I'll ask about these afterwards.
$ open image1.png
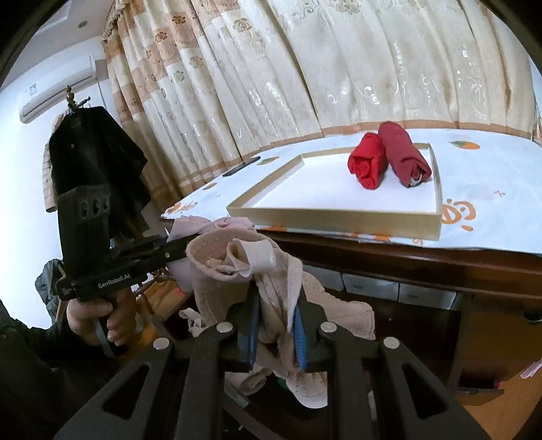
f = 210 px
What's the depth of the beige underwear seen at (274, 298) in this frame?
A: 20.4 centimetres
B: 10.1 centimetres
B
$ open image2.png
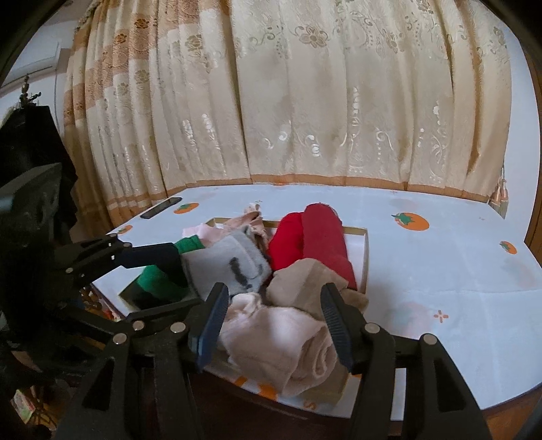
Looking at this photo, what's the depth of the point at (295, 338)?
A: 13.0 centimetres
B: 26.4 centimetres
A
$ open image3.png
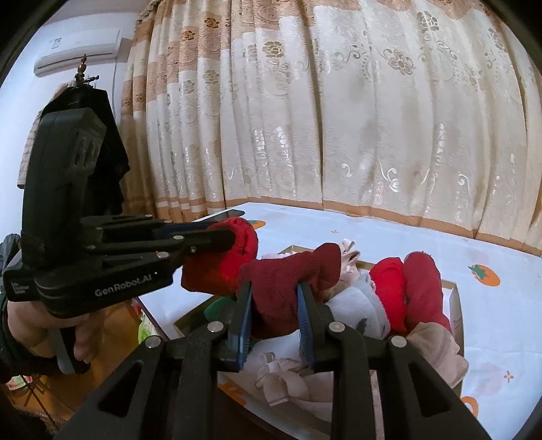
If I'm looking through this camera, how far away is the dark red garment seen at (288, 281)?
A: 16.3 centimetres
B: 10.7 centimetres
B
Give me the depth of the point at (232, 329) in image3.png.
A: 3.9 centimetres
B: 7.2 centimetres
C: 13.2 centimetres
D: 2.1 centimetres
B
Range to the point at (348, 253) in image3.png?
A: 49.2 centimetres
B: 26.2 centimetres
B
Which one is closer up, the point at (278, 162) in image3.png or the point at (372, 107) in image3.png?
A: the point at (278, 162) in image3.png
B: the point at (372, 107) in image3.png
B
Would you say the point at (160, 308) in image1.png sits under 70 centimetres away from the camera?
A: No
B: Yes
A
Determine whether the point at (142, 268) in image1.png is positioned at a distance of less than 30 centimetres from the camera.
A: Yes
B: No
A
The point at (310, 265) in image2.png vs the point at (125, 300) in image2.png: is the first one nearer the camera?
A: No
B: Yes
B
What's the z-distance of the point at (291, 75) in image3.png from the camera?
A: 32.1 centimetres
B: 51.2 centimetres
B
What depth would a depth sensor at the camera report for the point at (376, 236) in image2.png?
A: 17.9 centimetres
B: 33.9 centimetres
B
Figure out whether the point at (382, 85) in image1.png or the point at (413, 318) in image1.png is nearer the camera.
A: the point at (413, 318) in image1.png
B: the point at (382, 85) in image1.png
A
